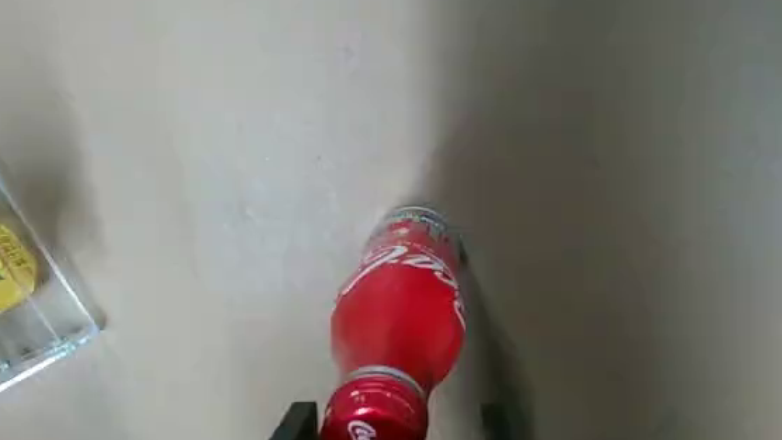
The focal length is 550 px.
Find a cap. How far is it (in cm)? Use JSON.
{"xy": [377, 415], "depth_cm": 14.4}
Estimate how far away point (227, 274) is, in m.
0.33
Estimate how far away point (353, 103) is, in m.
0.29
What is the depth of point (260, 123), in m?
0.30
